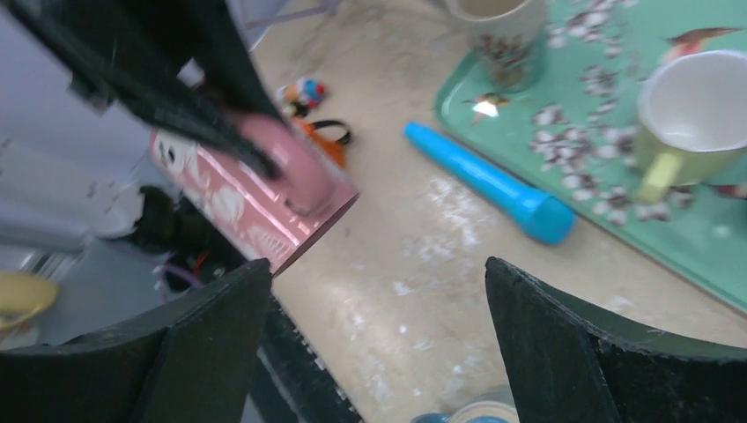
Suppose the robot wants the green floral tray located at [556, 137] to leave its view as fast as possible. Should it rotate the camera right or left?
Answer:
Left.
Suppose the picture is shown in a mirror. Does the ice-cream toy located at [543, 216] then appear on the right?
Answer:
No.
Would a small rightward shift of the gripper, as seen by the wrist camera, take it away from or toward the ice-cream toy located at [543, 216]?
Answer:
Toward.
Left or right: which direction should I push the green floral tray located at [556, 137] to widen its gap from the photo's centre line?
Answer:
Right.
